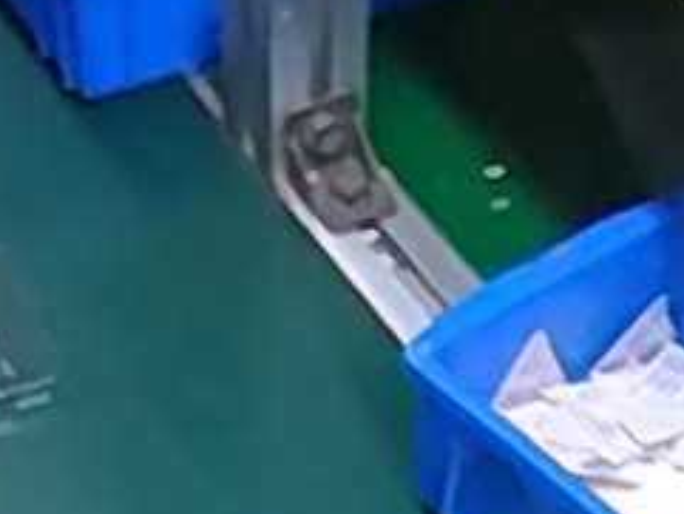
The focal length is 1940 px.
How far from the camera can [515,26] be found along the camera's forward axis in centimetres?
78.1

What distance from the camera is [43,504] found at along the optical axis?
24.36 inches

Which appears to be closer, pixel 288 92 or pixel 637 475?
pixel 637 475

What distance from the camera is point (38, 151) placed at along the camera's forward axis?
736mm

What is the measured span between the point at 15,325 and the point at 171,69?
0.476 feet

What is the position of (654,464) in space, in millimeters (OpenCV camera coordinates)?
(98, 65, 601)

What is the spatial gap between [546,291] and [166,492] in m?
0.136

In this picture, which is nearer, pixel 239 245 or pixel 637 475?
pixel 637 475

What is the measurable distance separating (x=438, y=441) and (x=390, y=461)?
0.057 m

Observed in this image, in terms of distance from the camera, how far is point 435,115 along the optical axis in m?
0.803

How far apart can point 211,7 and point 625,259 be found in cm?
20.5

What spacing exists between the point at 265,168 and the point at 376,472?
14.7cm

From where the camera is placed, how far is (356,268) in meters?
0.706

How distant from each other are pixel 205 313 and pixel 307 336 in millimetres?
37

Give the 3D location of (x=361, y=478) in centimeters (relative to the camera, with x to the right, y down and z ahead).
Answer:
(0.6, 7.1, 62.1)

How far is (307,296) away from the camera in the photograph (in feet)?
2.296

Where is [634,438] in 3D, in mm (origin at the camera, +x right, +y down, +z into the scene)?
(93, 58, 611)

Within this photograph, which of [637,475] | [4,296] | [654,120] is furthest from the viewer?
[654,120]

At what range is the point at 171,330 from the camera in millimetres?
682

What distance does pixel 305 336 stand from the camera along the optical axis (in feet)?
2.249

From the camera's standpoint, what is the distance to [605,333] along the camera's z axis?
63.0 cm

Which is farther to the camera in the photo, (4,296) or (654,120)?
(654,120)

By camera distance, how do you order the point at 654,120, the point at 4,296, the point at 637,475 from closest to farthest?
the point at 637,475
the point at 4,296
the point at 654,120
